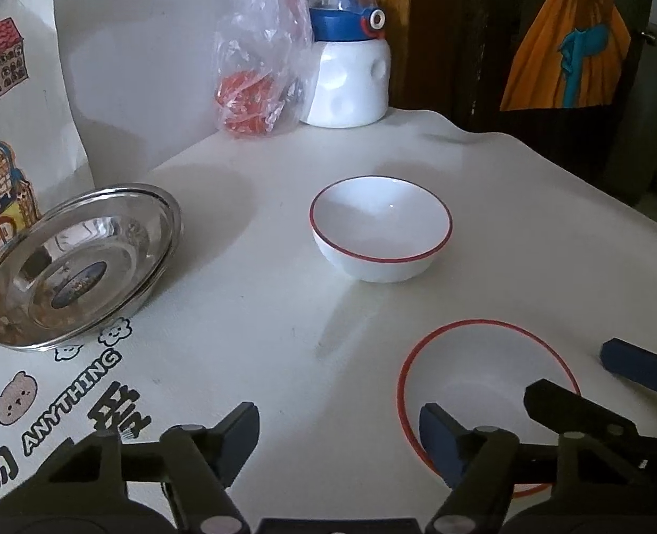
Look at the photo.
Give me the depth of the point at <442, 158>.
approx. 14.3in
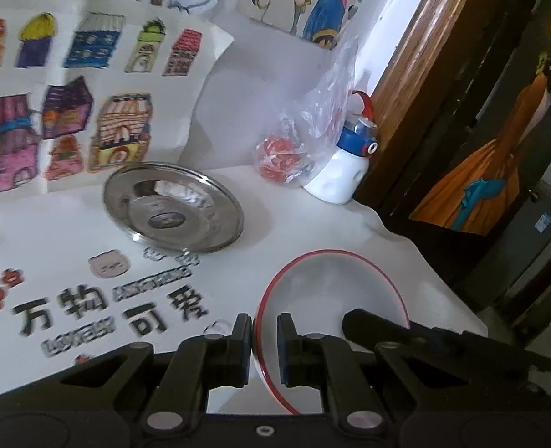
Give me the depth of the point at <178, 131>.
approx. 16.8in
